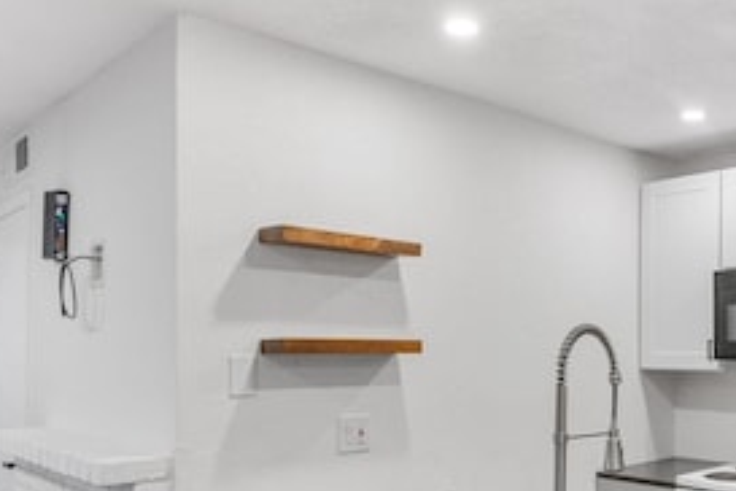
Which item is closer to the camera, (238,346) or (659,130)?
(238,346)

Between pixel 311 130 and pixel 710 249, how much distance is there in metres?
1.83

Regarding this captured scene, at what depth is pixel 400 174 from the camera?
3.07 metres

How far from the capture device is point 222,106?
2718mm

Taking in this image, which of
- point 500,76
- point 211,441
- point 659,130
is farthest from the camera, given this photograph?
point 659,130

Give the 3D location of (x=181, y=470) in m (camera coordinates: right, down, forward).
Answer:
(-0.51, 0.65, 2.53)

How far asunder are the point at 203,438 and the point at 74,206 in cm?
120

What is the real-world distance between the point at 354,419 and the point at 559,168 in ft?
4.81

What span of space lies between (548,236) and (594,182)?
42 centimetres

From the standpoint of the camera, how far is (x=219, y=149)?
270cm

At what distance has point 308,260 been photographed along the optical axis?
2.83m

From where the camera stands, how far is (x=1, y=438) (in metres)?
3.40

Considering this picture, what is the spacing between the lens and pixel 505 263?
132 inches

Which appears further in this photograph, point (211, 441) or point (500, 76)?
point (500, 76)

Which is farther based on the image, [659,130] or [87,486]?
[659,130]

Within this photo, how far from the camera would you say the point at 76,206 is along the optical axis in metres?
3.35

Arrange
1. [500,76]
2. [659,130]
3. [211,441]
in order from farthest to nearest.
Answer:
[659,130], [500,76], [211,441]

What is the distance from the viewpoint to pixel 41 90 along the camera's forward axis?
3.56 m

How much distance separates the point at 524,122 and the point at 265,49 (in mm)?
1151

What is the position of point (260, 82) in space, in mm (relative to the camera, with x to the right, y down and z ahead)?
(-297, -480, 2798)

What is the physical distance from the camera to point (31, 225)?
3975 millimetres

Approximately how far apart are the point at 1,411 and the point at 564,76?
3.07 metres

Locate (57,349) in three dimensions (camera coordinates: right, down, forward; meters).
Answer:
(-1.13, 0.41, 3.51)
